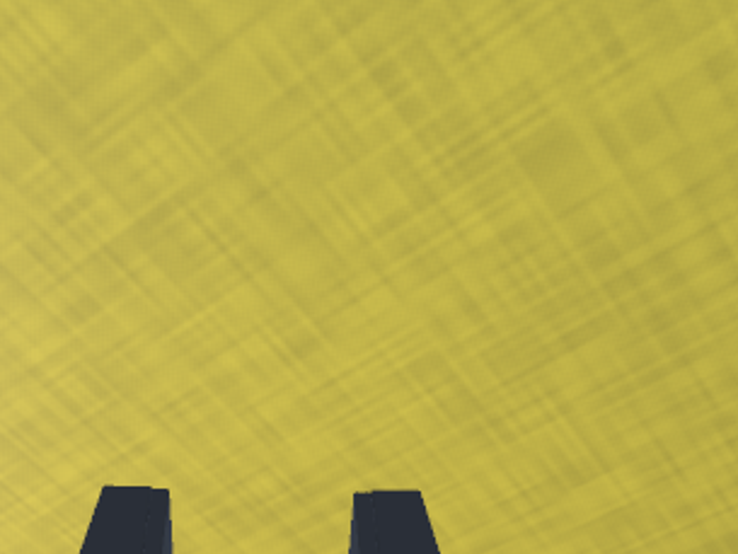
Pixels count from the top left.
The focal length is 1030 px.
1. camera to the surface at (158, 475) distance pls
The depth is 15 centimetres.
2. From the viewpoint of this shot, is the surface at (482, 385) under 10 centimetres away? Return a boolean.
false
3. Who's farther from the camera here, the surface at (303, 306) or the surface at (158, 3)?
The surface at (303, 306) is farther.
